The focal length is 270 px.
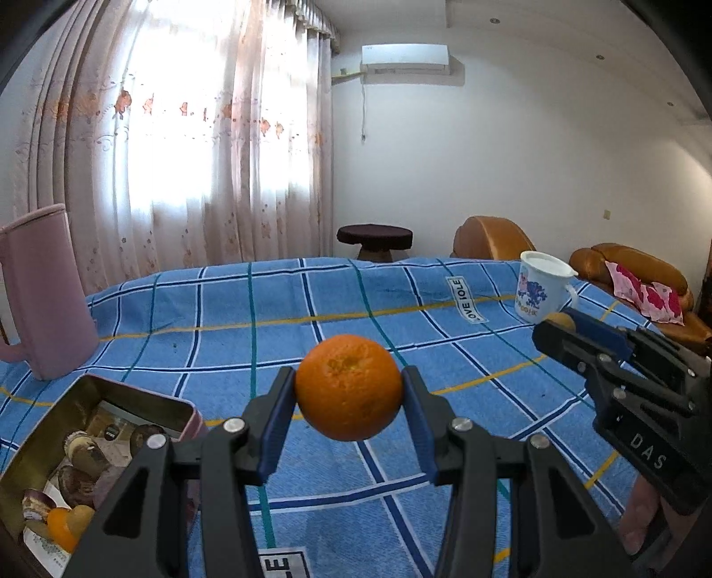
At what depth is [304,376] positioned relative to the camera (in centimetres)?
10.5

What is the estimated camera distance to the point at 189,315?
1.079 ft

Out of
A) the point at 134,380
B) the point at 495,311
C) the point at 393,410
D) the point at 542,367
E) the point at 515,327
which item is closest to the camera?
the point at 393,410

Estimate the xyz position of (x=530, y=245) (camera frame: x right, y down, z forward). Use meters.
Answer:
(0.945, -0.304, 1.155)

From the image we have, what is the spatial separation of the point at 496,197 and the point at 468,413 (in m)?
2.48

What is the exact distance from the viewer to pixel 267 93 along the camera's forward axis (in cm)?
127.8

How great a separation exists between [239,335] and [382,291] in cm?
20.4

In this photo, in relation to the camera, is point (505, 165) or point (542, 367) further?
point (505, 165)

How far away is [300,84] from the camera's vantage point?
1.57 meters

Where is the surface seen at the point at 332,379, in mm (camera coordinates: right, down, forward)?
(-6, 28, 99)

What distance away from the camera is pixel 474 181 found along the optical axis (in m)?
2.08

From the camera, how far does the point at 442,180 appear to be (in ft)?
7.11

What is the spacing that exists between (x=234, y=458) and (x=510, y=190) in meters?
2.69

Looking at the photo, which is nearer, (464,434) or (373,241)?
(464,434)

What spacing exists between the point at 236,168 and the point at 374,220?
151.6 cm

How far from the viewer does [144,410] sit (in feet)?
0.55

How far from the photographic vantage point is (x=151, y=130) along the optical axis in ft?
2.33

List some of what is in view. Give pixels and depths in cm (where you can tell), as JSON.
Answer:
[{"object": "blue checked bench", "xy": [337, 298], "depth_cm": 37.3}, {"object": "curtained window", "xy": [177, 147]}, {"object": "orange", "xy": [348, 387], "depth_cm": 9.7}]
